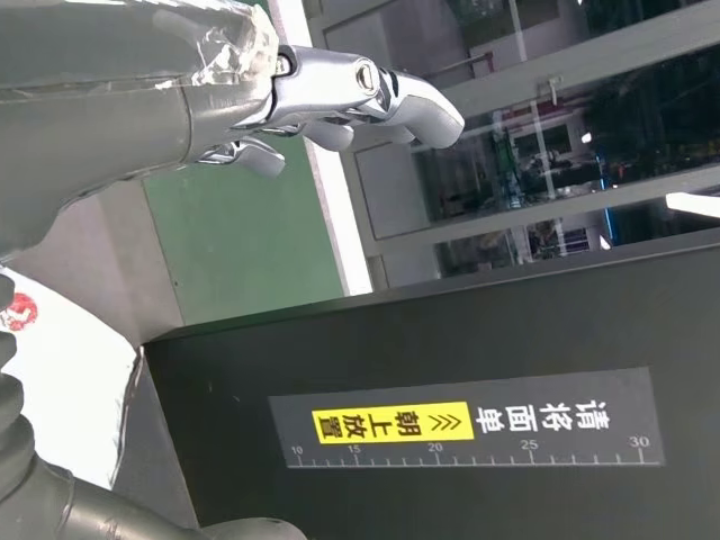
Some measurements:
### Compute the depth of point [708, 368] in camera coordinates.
Approximately 21.4 cm.

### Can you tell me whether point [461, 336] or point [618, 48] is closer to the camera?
Point [461, 336].

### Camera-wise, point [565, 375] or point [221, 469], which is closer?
Point [565, 375].

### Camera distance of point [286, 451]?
Approximately 30.4 cm.

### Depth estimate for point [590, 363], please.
Approximately 23.1 cm.

